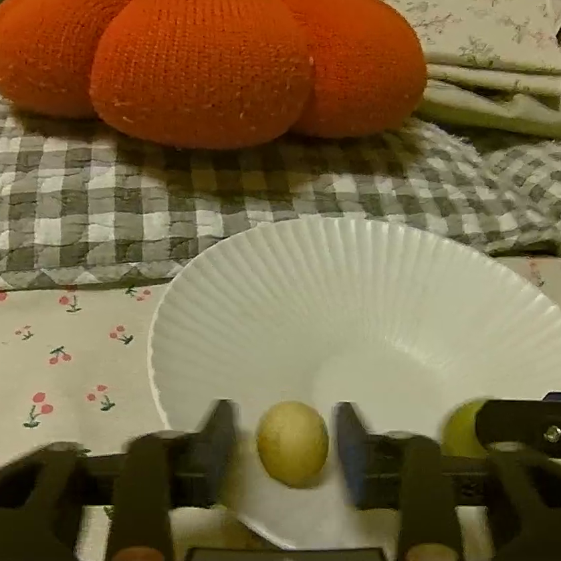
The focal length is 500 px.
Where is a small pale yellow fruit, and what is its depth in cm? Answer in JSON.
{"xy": [292, 436], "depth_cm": 15.1}
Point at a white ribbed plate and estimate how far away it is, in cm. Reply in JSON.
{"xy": [396, 321], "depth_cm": 26.7}
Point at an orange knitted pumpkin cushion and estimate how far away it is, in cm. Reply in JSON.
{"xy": [184, 61], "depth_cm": 24.2}
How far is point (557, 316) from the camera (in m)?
0.243
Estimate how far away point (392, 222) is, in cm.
29.1
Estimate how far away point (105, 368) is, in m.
0.224
